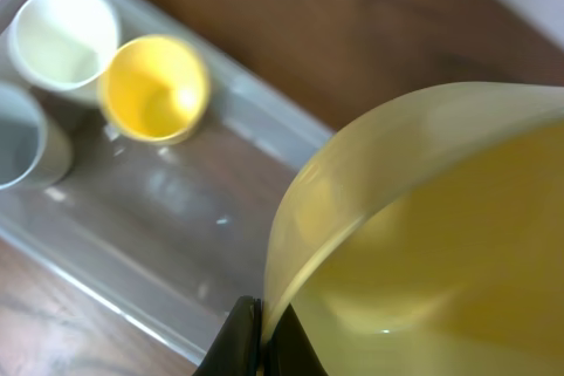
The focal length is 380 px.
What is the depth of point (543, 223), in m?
0.14
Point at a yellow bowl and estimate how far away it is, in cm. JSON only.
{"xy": [153, 90], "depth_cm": 32.8}
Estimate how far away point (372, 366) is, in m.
0.15
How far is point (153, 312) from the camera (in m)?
0.35
